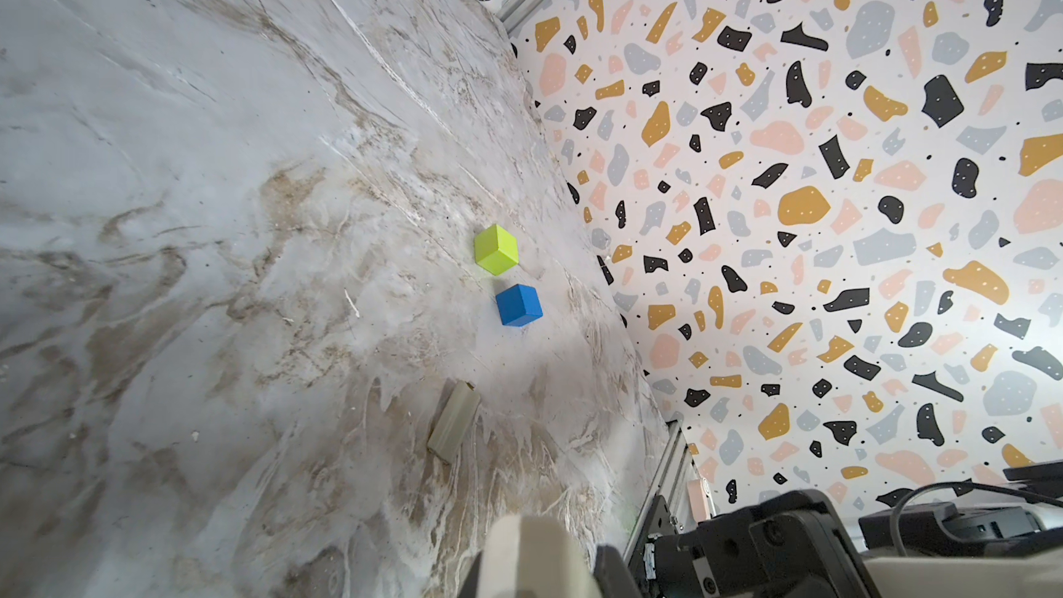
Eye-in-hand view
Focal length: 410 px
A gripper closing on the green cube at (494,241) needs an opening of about 43 mm.
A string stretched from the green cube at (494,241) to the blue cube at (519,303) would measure 59 mm.
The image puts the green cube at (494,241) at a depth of 389 mm.
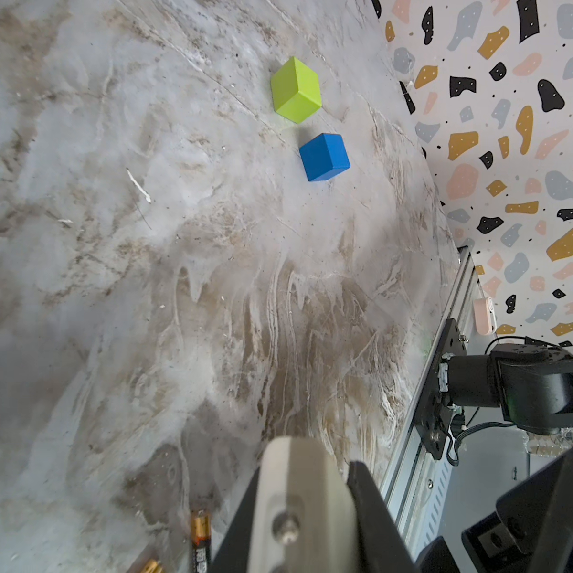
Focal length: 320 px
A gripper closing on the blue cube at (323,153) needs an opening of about 39 mm.
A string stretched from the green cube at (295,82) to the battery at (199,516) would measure 294 mm.
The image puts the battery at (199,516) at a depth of 179 mm.
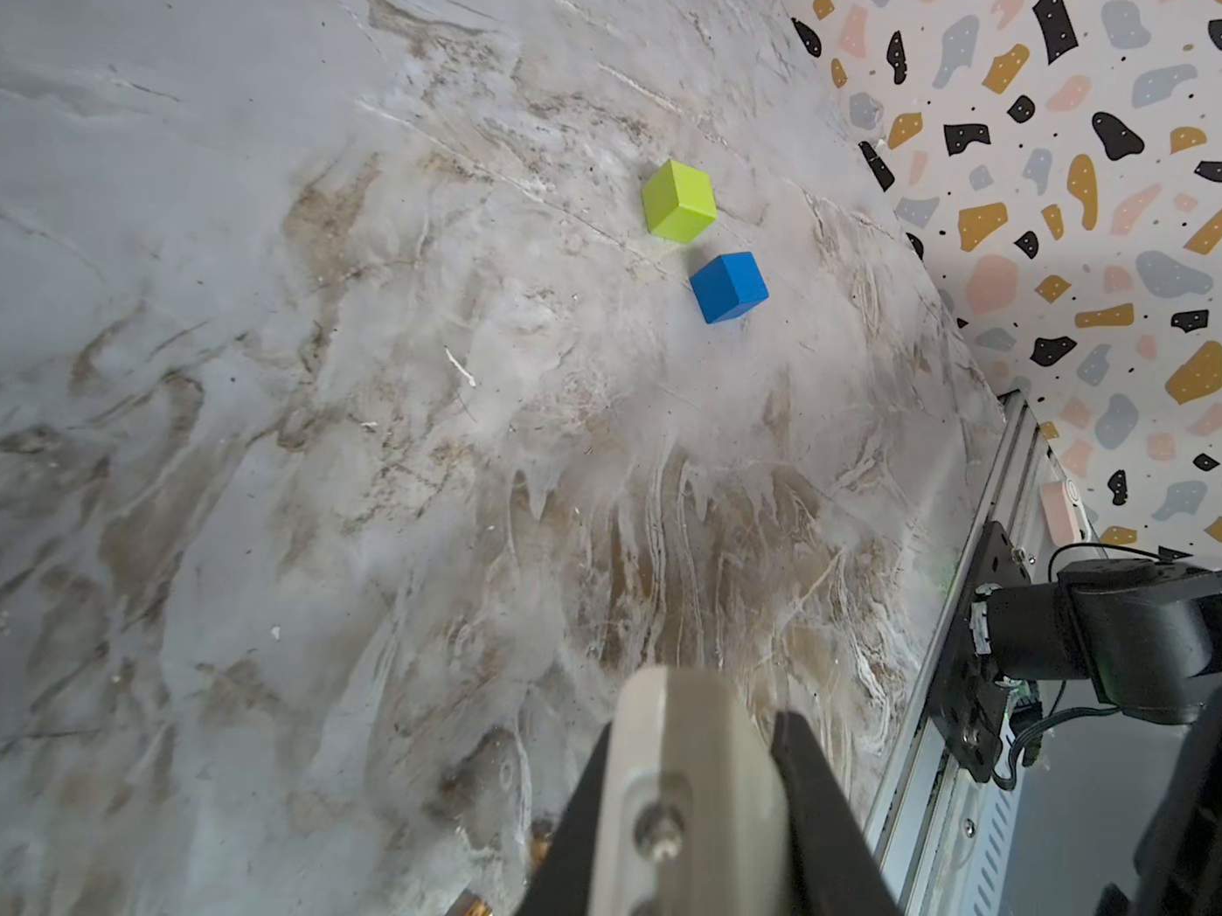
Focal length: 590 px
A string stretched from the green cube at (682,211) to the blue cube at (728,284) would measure 47 mm.
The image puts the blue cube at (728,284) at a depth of 344 mm.
